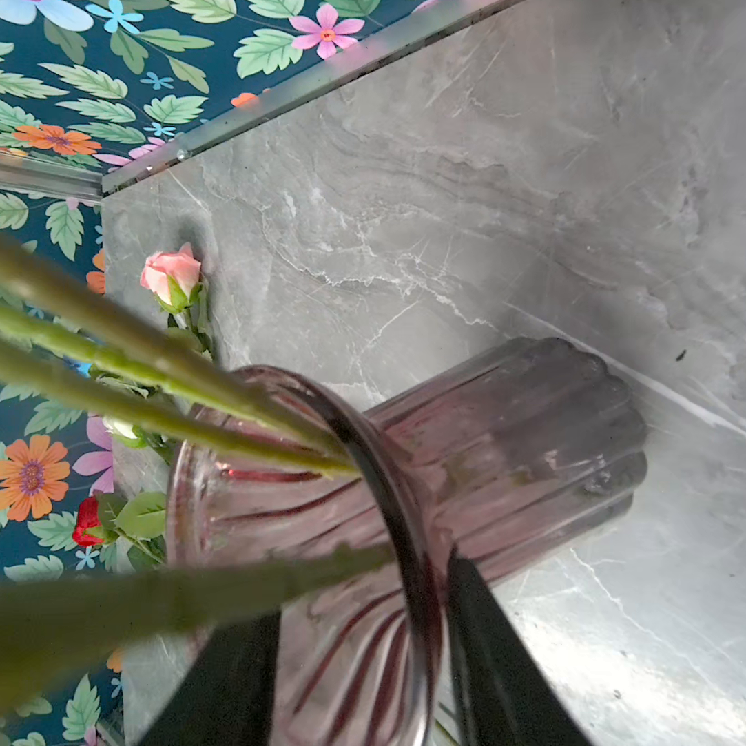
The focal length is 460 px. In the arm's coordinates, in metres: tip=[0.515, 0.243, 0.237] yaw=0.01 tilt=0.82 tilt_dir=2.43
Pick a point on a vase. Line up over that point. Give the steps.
Vase: at (381, 492)
Going straight down, the gripper lands at: (591, 430)
Gap right in the image ~ 0.002 m
Gap up in the image ~ 0.016 m (measured in the arm's xy plane; from this camera angle, the point appears below the landing spot)
Image right, in the arm's axes = (cos(yaw), sin(yaw)) = (cos(0.01), sin(0.01)) = (1.000, 0.010)
Image up, in the arm's axes = (-sin(yaw), cos(yaw)) = (-0.010, 1.000)
Move = gap right * image right + gap up * image up = 0.002 * (1.000, 0.010) + 0.016 * (-0.010, 1.000) = (0.002, 0.016) m
Goal = tip + move = (0.515, 0.243) + (0.002, 0.016) = (0.517, 0.259) m
Length of the move = sqrt(0.002**2 + 0.016**2) = 0.016 m
Already lined up (within 0.02 m)? 0.016 < 0.02, so yes
